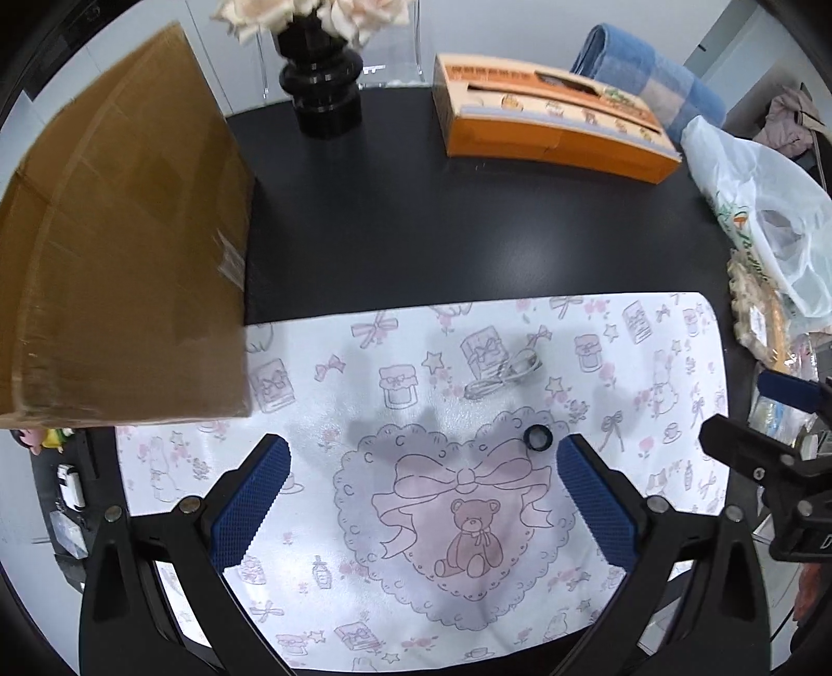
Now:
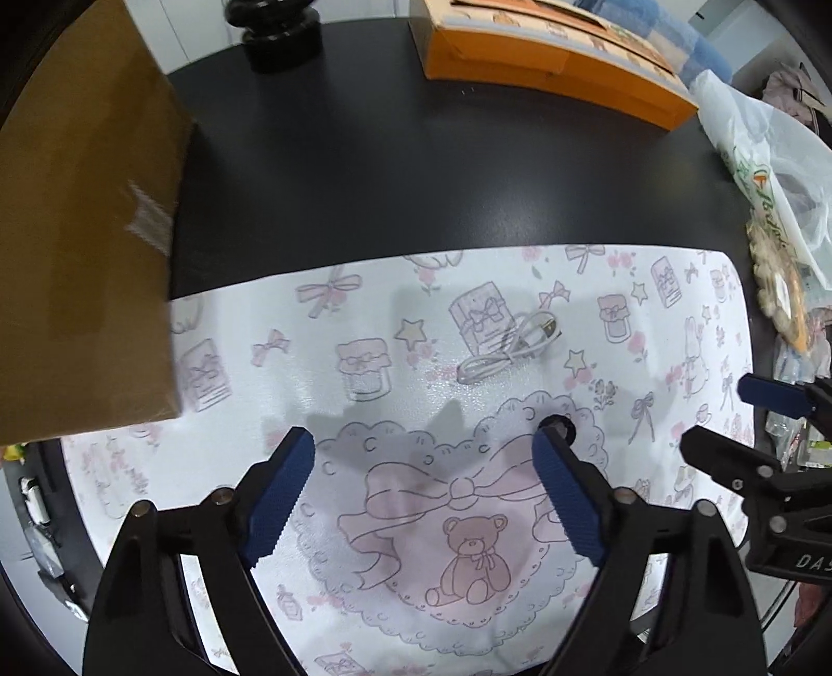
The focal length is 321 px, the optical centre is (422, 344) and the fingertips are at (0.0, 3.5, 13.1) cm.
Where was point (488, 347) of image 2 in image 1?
[488, 373]
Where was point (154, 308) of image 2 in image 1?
[234, 331]
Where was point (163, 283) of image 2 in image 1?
[240, 312]
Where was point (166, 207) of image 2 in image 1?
[240, 251]
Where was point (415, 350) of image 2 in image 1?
[435, 374]
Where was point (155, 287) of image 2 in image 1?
[234, 315]
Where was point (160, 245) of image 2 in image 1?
[238, 283]
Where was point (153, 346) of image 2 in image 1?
[235, 361]
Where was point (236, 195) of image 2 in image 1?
[298, 247]
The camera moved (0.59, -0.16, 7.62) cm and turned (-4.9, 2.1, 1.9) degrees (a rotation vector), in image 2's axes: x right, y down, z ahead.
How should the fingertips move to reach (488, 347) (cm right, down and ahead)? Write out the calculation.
Same point in image 1: (488, 373)
Lens distortion: small
Without the rotation = (488, 373) rotated by (4.9, -2.1, -1.9) degrees = (476, 343)
Disparity in x = 476 - 488 = -12 px
Pixels from centre = 476 - 422 = 54 px
Depth = (focal length × move right - pixels from centre × move ahead) / disparity = (321 × 0.59 - 54 × 7.62) / (-12) = (189.39 - 411.48) / (-12) = -222.09 / (-12) = 18.5 cm
Right of the camera = (x - centre x) × depth / focal length = (488 - 422) × 18.5 / 321 = 3.8 cm
Down from the camera = (y - centre y) × depth / focal length = (347 - 344) × 18.5 / 321 = 0.2 cm
Offset = (right, down, depth) - fingertips = (3.8, 0.2, 18.5) - (0.0, 3.5, 13.1) = (3.8, -3.3, 5.4) cm
Between the fingers? no
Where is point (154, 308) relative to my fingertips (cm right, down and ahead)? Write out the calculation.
Same point in image 1: (234, 331)
Lens distortion: too large to triangulate
Estimated depth ≈ 14.7 cm
Right of the camera ≈ -16.7 cm
Down from the camera ≈ -2.3 cm
Offset = (right, down, depth) - fingertips = (-16.7, -2.3, 14.7) - (0.0, 3.5, 13.1) = (-16.7, -5.8, 1.6) cm
Between the fingers? no
